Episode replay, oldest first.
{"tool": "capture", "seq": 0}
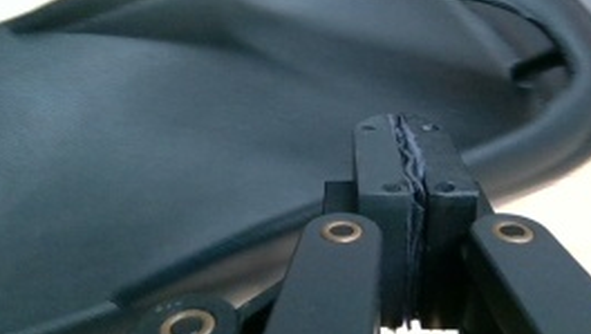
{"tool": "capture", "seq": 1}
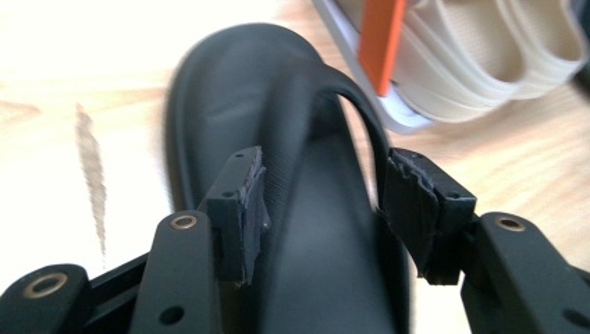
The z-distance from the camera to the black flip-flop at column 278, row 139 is 129 mm.
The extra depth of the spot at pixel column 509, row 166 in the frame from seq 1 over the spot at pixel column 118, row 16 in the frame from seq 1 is 69 mm.
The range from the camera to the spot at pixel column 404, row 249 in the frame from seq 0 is 81 mm.
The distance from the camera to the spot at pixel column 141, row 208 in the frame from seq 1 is 160 mm.
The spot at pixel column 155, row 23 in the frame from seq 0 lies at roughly 176 mm from the camera.
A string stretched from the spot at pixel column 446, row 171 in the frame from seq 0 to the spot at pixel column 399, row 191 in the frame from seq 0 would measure 12 mm.
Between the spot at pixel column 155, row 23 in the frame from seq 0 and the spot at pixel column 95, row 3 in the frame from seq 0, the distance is 20 mm.
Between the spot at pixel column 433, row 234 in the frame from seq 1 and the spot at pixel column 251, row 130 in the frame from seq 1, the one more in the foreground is the spot at pixel column 433, row 234 in the frame from seq 1.
